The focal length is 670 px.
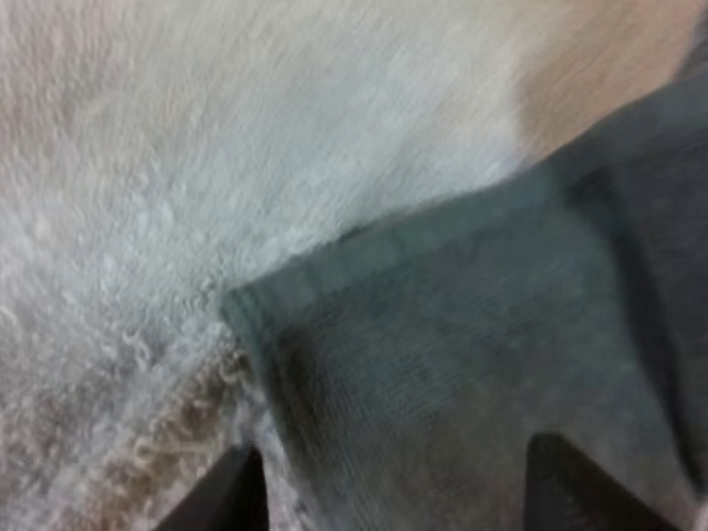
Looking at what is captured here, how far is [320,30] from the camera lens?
16.1 centimetres

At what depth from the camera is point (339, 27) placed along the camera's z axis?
0.538ft

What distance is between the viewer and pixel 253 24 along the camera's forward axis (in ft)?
0.50

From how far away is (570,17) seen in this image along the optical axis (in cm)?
21.0

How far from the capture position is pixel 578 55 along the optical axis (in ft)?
0.69
